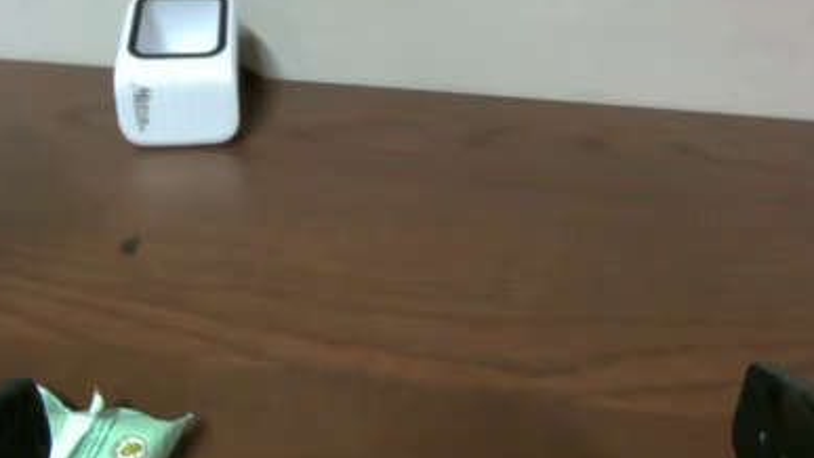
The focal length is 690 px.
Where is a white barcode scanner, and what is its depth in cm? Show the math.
Location: (177, 66)
Edges: (114, 68), (238, 68)
Apparent size = 238 - 114 = 124 px
Physical size ≈ 8.8 cm
Depth = focal length * physical size / apparent size = 690 * 8.8 / 124 = 49.0 cm
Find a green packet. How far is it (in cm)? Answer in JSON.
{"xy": [112, 444], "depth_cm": 25.5}
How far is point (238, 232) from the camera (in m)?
0.422
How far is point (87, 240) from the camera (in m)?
0.410
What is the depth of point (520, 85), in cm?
60.7
